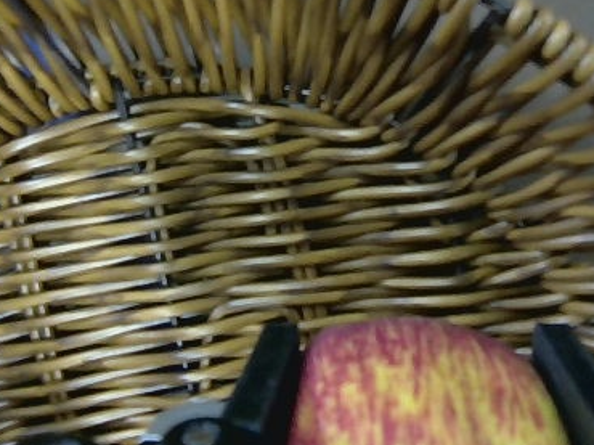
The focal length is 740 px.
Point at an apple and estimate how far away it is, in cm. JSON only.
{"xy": [421, 412], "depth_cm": 11.2}
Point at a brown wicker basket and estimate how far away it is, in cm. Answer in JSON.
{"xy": [132, 130], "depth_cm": 16.8}
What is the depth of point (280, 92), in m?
0.168
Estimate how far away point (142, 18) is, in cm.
16.1
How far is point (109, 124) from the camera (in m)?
0.169
